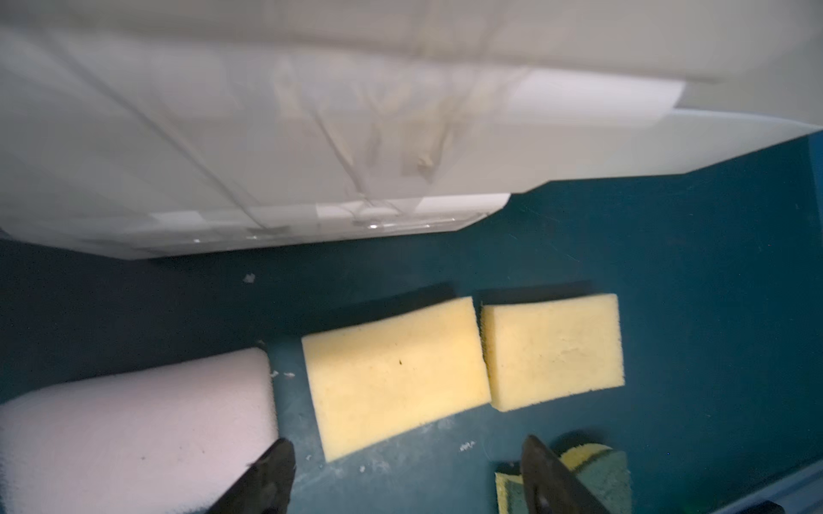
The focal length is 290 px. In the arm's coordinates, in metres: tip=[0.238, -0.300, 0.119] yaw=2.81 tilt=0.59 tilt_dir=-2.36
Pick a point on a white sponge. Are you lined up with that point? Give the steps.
White sponge: pixel (144, 441)
Where the gripper would land: (367, 375)
Error right in the image ≈ -0.112 m
Error up in the image ≈ -0.022 m
Image right, in the arm's axes = (cos(yaw), sin(yaw)) = (cos(2.81), sin(2.81)) = (-0.946, 0.326)
Image up, in the arm's axes = (-sin(yaw), cos(yaw)) = (-0.326, -0.946)
Move = error right * image right + error up * image up = -0.112 * (-0.946, 0.326) + (-0.022) * (-0.326, -0.946) = (0.113, -0.016) m
Target = tip + move = (0.238, -0.300) + (0.113, -0.016) = (0.351, -0.316) m
Distance to move = sqrt(0.113^2 + (-0.016)^2) = 0.114 m
Lined up (within 0.02 m)? 0.114 >= 0.02, so no
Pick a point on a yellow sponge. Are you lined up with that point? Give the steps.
Yellow sponge: pixel (553, 347)
Where the gripper would land: (367, 375)
Error right in the image ≈ 0.137 m
Error up in the image ≈ 0.009 m
Image right, in the arm's axes = (cos(yaw), sin(yaw)) = (cos(2.81), sin(2.81)) = (-0.946, 0.326)
Image up, in the arm's axes = (-sin(yaw), cos(yaw)) = (-0.326, -0.946)
Move = error right * image right + error up * image up = 0.137 * (-0.946, 0.326) + 0.009 * (-0.326, -0.946) = (-0.133, 0.036) m
Target = tip + move = (0.238, -0.300) + (-0.133, 0.036) = (0.105, -0.264) m
Distance to move = sqrt((-0.133)^2 + 0.036^2) = 0.138 m
Lined up (within 0.02 m)? 0.138 >= 0.02, so no
